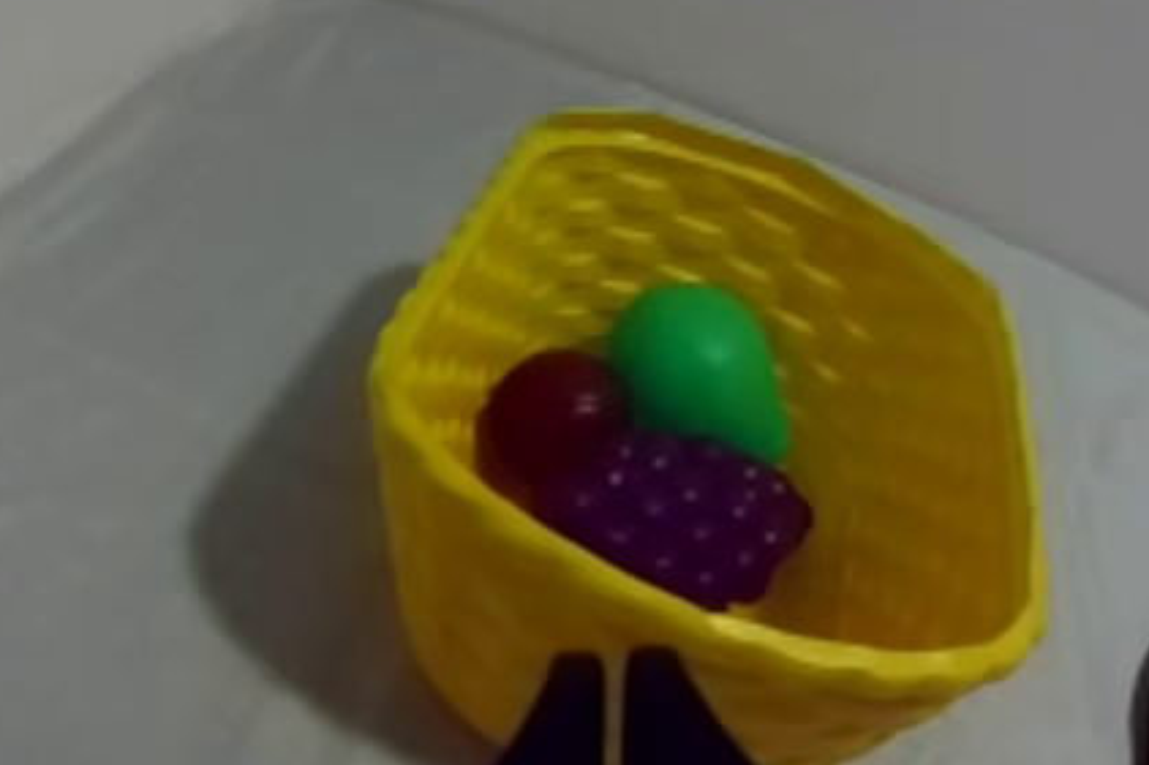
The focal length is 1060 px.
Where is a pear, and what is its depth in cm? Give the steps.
Location: (701, 366)
Opposite edges: (611, 334), (780, 387)
Span in pixels = sqrt((780 - 611)^2 + (387 - 334)^2) = 177 px
True span: about 6.3 cm
Distance = focal length * true span / span in pixels = 1060 * 6.3 / 177 = 37.7 cm
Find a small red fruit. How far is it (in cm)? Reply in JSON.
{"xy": [548, 409], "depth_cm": 33.7}
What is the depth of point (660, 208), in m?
0.382
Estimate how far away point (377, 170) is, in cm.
49.6
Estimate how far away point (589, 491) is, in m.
0.306
